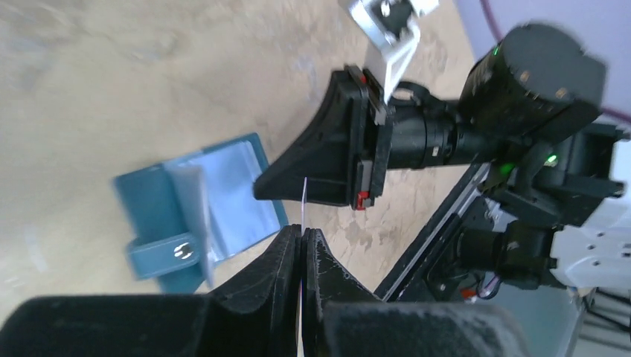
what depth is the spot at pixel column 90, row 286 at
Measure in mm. It's roughly 242 millimeters from the lens.
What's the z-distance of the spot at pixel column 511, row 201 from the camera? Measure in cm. Somewhere near 24.9 centimeters.
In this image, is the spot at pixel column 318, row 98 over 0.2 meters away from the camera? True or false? true
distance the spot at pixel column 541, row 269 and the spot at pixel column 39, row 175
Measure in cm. 50.9 centimeters or so.
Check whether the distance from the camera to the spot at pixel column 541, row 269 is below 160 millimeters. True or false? false
